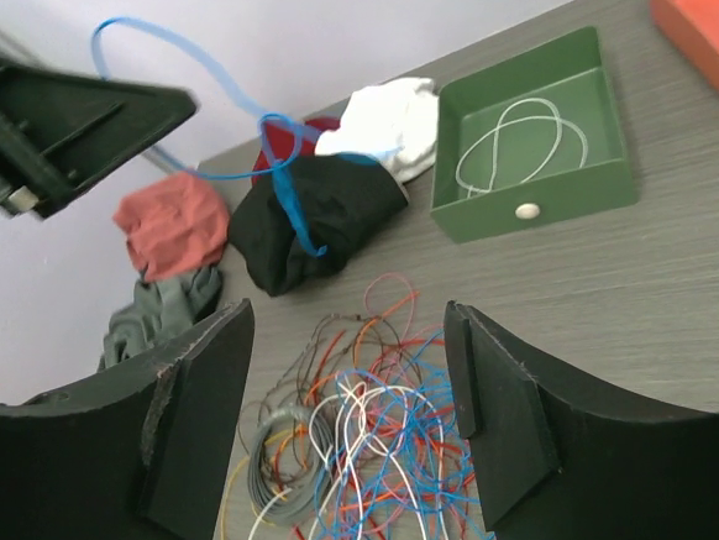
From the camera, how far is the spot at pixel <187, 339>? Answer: Around 10.9 cm.
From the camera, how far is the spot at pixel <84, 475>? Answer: Around 6.1 cm.
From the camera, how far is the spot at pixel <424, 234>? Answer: Around 57.1 cm.
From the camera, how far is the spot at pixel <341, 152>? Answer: Around 63.6 cm.
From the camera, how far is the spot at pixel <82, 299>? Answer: Around 86.3 cm.
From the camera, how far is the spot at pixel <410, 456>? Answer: Around 45.0 cm.
